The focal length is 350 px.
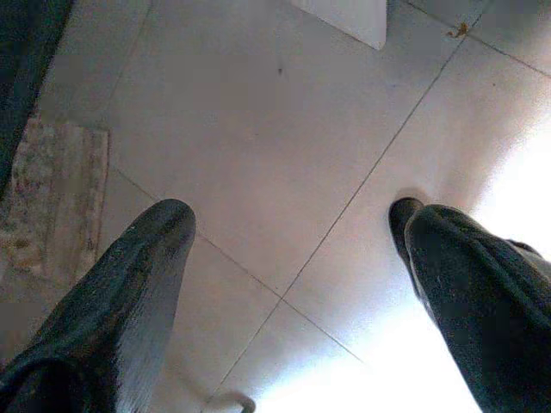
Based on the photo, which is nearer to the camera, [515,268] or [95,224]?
[515,268]

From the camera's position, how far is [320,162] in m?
0.679

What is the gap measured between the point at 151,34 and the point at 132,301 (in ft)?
2.936

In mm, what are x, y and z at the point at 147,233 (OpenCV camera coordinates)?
(-29, 6, 79)

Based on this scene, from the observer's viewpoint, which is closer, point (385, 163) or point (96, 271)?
point (96, 271)

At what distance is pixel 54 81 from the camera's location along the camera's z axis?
2.936 ft

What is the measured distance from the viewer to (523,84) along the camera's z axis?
576 millimetres

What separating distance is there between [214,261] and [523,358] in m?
0.738

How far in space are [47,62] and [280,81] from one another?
632mm

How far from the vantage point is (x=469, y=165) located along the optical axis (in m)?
0.609

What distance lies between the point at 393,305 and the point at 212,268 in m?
0.380

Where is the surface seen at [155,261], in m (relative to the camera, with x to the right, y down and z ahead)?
(-0.025, 0.012, 0.072)

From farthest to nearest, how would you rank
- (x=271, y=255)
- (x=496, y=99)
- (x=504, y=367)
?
(x=271, y=255), (x=496, y=99), (x=504, y=367)

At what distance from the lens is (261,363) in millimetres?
762

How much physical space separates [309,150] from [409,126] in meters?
0.185

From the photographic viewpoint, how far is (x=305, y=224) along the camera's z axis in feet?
2.290

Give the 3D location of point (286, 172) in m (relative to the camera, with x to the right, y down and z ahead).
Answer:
(0.015, -0.065, 0.701)

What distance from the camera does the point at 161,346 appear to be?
0.270 ft

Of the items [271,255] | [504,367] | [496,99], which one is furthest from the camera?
[271,255]

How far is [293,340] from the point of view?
73.1 cm

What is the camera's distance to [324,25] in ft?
2.147

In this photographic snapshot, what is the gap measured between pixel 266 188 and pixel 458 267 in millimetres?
641
